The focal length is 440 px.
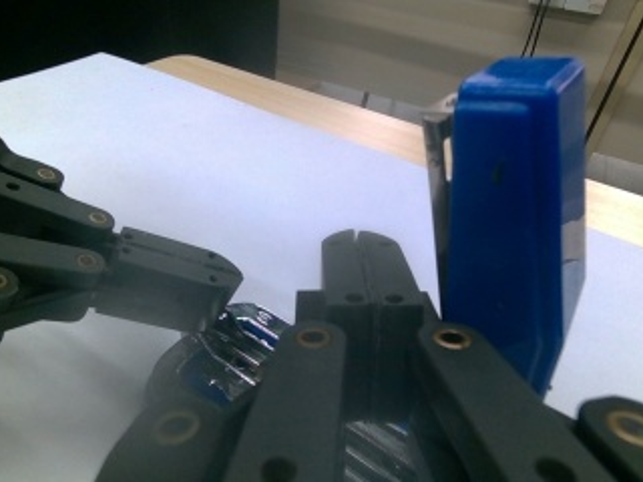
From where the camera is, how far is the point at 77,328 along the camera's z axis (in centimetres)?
18.1

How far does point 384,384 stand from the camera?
7.7 cm

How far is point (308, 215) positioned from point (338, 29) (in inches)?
51.93

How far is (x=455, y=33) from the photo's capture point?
1221 mm

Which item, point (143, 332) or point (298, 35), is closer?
point (143, 332)

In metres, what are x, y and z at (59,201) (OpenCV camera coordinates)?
(-0.080, -0.012, 0.132)

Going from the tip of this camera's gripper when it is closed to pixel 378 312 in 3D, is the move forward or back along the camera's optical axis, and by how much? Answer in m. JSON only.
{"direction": "back", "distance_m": 0.037}

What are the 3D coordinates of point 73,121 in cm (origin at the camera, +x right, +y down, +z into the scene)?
(-18.5, -8.9, 32.3)

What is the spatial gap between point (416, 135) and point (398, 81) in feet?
3.597

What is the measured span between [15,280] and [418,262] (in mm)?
171

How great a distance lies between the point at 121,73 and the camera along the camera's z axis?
0.394 metres

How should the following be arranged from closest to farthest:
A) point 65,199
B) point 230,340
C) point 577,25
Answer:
point 65,199 < point 230,340 < point 577,25

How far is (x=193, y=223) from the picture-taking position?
0.237 m

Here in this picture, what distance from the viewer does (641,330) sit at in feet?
0.637

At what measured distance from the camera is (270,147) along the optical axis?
30.3 centimetres

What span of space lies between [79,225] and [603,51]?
1.333 metres

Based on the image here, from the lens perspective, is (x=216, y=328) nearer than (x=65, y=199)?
No

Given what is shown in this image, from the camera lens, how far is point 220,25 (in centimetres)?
99.3

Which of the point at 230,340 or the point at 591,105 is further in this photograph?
the point at 591,105

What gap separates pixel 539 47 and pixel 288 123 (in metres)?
1.107

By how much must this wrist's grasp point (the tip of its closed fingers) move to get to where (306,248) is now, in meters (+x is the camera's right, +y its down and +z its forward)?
(-0.016, -0.003, 0.114)

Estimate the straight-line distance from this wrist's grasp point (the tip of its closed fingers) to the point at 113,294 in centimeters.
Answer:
7.8

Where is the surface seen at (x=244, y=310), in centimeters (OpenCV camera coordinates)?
(-3.0, 2.7, 16.9)

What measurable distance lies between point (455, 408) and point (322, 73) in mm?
1560

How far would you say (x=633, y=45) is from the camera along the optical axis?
3.485 ft

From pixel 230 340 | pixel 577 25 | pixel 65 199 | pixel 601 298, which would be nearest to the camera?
pixel 65 199

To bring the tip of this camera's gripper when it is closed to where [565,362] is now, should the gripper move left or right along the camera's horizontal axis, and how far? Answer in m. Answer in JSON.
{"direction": "right", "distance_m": 0.093}
